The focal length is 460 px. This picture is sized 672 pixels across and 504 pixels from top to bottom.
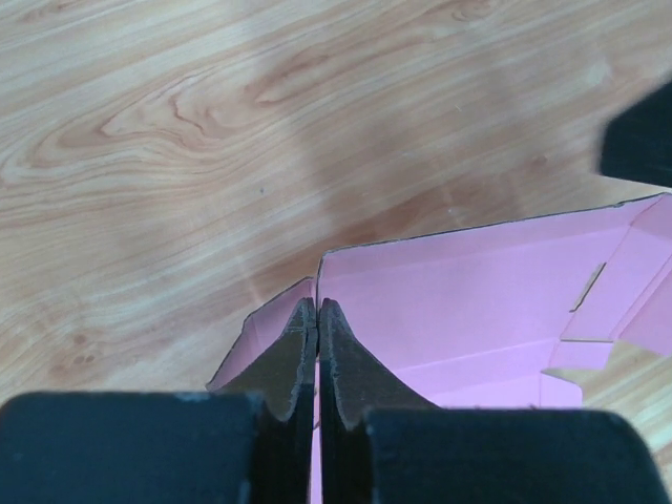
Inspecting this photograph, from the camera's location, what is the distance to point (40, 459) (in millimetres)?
30

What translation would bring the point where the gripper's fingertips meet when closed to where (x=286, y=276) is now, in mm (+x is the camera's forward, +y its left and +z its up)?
(98, 21, 5)

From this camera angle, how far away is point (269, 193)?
0.247 m

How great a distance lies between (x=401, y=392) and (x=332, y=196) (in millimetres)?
185

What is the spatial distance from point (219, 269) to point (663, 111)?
200mm

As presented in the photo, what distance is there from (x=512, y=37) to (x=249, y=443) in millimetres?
298

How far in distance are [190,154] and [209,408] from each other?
22.8 centimetres

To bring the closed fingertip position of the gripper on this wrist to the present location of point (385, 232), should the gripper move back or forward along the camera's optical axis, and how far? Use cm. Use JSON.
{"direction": "forward", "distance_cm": 10.7}

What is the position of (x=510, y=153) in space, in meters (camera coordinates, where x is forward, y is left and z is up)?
(0.269, -0.102, 0.057)

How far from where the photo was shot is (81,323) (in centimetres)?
23.1

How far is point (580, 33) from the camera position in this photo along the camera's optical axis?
0.277 metres

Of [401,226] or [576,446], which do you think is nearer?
[576,446]

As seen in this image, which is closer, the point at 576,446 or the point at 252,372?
the point at 576,446

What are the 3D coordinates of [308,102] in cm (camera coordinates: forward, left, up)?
(25.1, 1.6, 8.3)

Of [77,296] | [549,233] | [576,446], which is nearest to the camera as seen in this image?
[576,446]

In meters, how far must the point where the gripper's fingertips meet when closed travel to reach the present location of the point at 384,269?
0.027

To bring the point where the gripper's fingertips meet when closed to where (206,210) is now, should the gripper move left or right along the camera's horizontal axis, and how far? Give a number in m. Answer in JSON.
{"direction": "left", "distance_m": 0.064}

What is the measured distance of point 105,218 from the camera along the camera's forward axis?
233mm

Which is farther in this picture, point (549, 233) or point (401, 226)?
point (401, 226)

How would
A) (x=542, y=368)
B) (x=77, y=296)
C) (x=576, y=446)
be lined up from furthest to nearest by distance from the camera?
1. (x=542, y=368)
2. (x=77, y=296)
3. (x=576, y=446)

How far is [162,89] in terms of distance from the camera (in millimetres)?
239

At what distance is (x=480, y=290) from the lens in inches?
7.24

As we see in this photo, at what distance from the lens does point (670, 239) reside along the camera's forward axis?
0.573 ft

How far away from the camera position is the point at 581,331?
0.747ft

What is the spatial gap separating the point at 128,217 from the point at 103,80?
0.074 meters

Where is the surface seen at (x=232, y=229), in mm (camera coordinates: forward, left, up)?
(243, 56, 12)

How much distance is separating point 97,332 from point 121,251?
0.044 meters
